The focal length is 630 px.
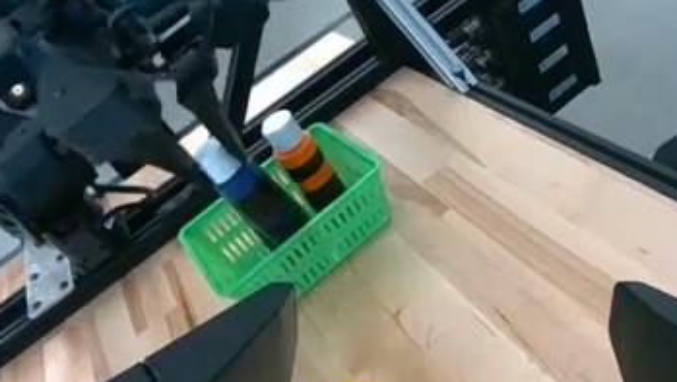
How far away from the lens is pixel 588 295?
1.210 ft

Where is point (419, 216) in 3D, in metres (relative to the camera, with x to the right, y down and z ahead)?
(0.065, 0.020, 0.493)

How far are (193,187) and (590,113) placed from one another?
135.3 cm

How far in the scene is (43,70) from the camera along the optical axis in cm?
34.4

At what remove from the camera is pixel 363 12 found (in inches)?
24.93

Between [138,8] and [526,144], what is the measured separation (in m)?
0.298

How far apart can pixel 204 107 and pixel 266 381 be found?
0.323m

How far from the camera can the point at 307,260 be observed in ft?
1.545

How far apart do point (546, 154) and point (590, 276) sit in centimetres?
12.5

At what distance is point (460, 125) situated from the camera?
0.551m

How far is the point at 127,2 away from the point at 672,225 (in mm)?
350

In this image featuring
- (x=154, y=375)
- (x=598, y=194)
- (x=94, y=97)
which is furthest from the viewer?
(x=598, y=194)

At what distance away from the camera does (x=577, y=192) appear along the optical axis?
0.431 m

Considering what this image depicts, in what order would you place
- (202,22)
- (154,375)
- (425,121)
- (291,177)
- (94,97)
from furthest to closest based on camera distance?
1. (425,121)
2. (291,177)
3. (202,22)
4. (94,97)
5. (154,375)

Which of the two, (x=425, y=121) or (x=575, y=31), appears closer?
(x=425, y=121)

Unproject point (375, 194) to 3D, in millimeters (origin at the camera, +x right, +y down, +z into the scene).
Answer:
(29, 3, 475)

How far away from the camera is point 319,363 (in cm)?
43.6

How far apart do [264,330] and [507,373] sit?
1.006 feet

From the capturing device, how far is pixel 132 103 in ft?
1.089

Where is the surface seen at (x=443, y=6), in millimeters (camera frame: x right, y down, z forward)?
(116, -202, 682)

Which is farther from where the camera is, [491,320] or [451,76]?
[451,76]

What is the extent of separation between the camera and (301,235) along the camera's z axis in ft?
1.495

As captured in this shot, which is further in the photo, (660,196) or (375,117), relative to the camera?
(375,117)
